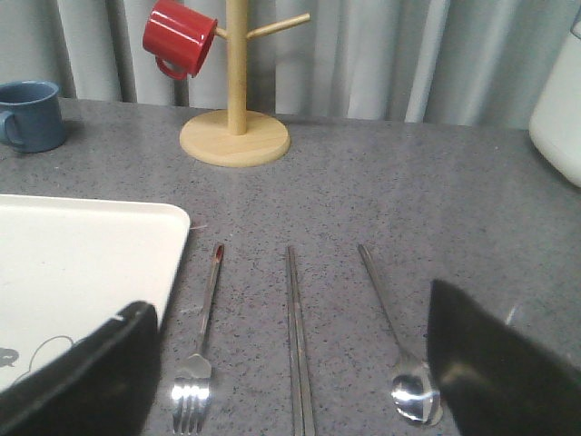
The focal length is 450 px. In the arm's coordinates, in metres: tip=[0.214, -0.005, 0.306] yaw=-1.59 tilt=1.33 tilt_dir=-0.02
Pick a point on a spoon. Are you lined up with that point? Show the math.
Spoon: pixel (399, 364)
Spot straight below the gripper: below the picture
Gap right in the picture ≈ 0.082 m
Gap up in the picture ≈ 0.138 m
Picture right, in the arm's axes = (cos(yaw), sin(yaw)) = (cos(-1.59), sin(-1.59)) = (-0.019, -1.000)
Picture up, in the arm's axes = (-sin(yaw), cos(yaw)) = (1.000, -0.019)
Move = gap right · picture right + gap up · picture up = 0.082 · (-0.019, -1.000) + 0.138 · (1.000, -0.019) = (0.136, -0.085) m
Goal = tip + move = (0.214, -0.005) + (0.136, -0.085) = (0.350, -0.090) m
Distance to move = √(0.136² + (-0.085)²) = 0.160 m
Lined up (within 0.02 m)? 0.160 ≥ 0.02, so no
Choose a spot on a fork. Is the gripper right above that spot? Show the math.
Fork: pixel (204, 337)
Spot straight below the gripper: below the picture
Gap right in the picture ≈ -0.068 m
Gap up in the picture ≈ 0.155 m
Picture right, in the arm's axes = (cos(yaw), sin(yaw)) = (cos(-1.59), sin(-1.59)) = (-0.019, -1.000)
Picture up, in the arm's axes = (-sin(yaw), cos(yaw)) = (1.000, -0.019)
Move = gap right · picture right + gap up · picture up = -0.068 · (-0.019, -1.000) + 0.155 · (1.000, -0.019) = (0.156, 0.065) m
Goal = tip + move = (0.214, -0.005) + (0.156, 0.065) = (0.370, 0.060) m
Distance to move = √(0.156² + 0.065²) = 0.169 m
Lined up (within 0.02 m)? 0.169 ≥ 0.02, so no
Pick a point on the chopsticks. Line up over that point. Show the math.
Chopsticks: pixel (295, 364)
Spot straight below the gripper: below the picture
Gap right in the picture ≈ 0.002 m
Gap up in the picture ≈ 0.133 m
Picture right, in the arm's axes = (cos(yaw), sin(yaw)) = (cos(-1.59), sin(-1.59)) = (-0.019, -1.000)
Picture up, in the arm's axes = (-sin(yaw), cos(yaw)) = (1.000, -0.019)
Move = gap right · picture right + gap up · picture up = 0.002 · (-0.019, -1.000) + 0.133 · (1.000, -0.019) = (0.133, -0.005) m
Goal = tip + move = (0.214, -0.005) + (0.133, -0.005) = (0.347, -0.010) m
Distance to move = √(0.133² + (-0.005)²) = 0.133 m
Lined up already (within 0.02 m)? 0.133 ≥ 0.02, so no
